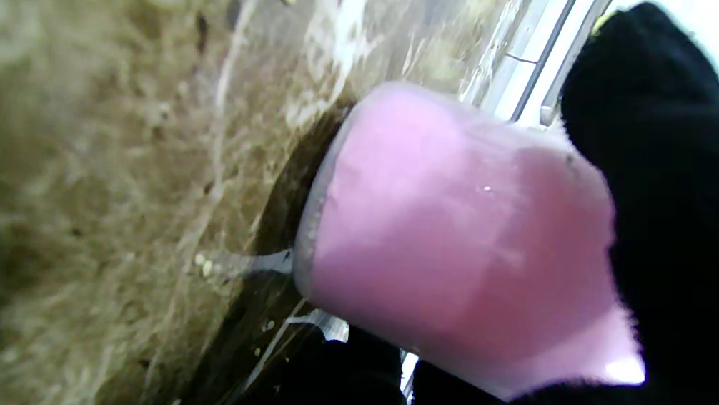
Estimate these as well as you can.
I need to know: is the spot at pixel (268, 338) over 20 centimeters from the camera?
No
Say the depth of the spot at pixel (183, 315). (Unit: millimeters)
75
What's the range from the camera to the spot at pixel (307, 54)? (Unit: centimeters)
7.5
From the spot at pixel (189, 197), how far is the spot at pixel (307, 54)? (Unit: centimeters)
3.5
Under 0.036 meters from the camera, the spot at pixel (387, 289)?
No
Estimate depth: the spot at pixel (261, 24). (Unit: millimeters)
61
